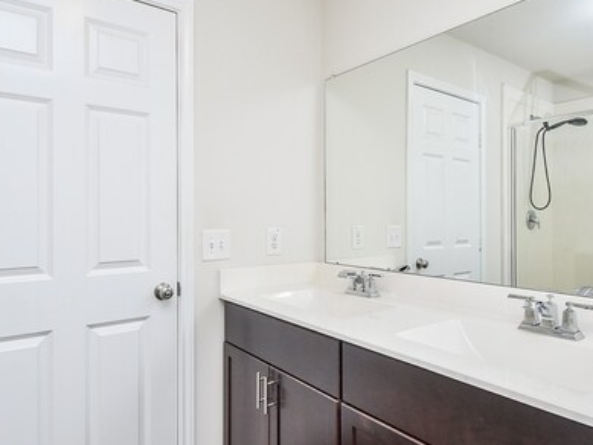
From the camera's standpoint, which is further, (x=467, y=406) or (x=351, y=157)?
(x=351, y=157)

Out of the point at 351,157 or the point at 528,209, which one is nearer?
the point at 528,209

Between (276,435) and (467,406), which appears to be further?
(276,435)

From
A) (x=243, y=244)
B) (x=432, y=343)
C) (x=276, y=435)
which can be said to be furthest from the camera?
(x=243, y=244)

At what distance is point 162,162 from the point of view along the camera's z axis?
176 centimetres

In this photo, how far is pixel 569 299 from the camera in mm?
1222

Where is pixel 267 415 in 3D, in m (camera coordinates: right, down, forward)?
(-0.10, 0.68, 1.60)

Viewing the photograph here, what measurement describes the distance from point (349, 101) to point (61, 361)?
1.56m

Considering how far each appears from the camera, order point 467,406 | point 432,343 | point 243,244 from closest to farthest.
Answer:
point 467,406 < point 432,343 < point 243,244

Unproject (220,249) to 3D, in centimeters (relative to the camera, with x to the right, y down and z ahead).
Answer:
(-32, 11, 190)

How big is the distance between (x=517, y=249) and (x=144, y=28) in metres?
1.57

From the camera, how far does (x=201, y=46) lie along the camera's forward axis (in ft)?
6.05

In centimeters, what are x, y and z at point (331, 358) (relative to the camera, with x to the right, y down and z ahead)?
(11, 40, 130)

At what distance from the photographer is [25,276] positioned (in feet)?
5.02

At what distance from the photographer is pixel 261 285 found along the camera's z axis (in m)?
2.01

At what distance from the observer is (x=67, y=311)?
160 centimetres

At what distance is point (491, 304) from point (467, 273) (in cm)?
15

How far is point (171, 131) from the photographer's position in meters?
1.77

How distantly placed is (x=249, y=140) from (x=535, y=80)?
1.16m

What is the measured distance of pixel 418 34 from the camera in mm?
1670

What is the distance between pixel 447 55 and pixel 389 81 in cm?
31

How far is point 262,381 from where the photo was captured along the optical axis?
5.36 ft

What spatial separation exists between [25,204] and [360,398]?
1.23m
